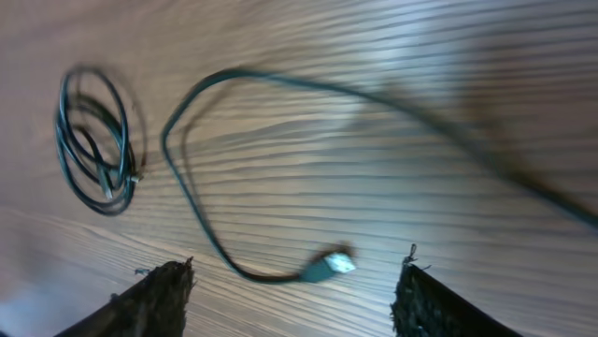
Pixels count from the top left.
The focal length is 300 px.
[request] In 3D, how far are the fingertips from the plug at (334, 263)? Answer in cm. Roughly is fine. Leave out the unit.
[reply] 12
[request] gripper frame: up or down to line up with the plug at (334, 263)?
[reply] down
